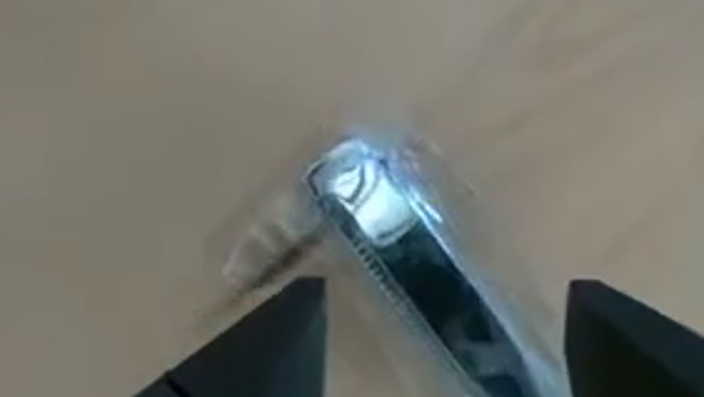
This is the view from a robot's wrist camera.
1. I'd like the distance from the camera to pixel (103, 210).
From where the picture was taken, pixel (103, 210) is about 12.7 centimetres away.
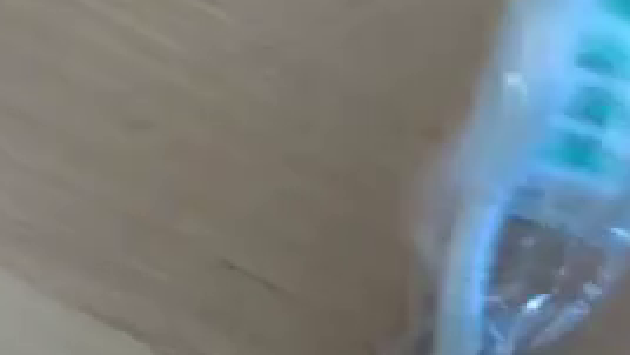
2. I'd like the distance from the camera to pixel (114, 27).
From where the picture was taken, pixel (114, 27) is about 10.0 centimetres away.
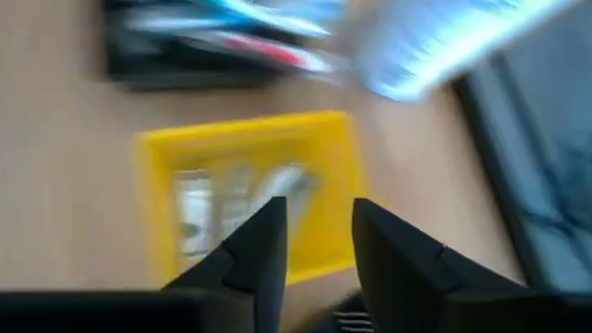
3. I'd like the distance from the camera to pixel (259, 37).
From where the picture was taken, pixel (259, 37) is about 27.6 centimetres away.
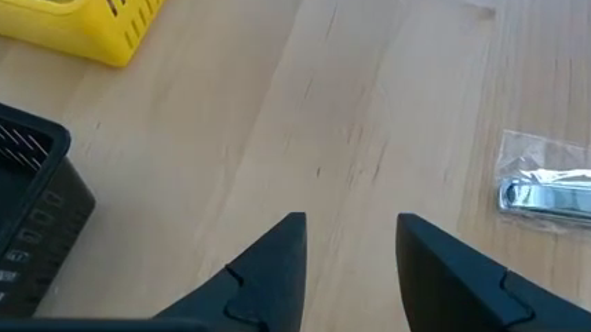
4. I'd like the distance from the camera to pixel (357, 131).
From where the picture was taken, pixel (357, 131) is about 19.5 centimetres away.
